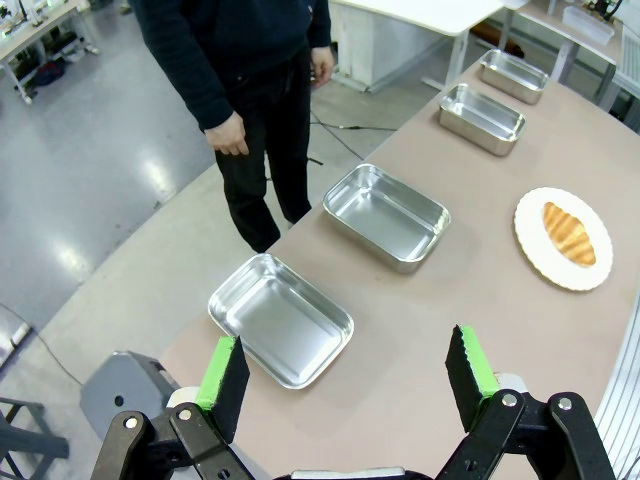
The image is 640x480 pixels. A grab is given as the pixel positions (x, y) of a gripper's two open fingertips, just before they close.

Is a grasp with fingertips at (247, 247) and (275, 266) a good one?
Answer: No

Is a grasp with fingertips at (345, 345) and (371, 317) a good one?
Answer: No

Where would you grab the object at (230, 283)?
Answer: [[278, 292], [302, 267]]

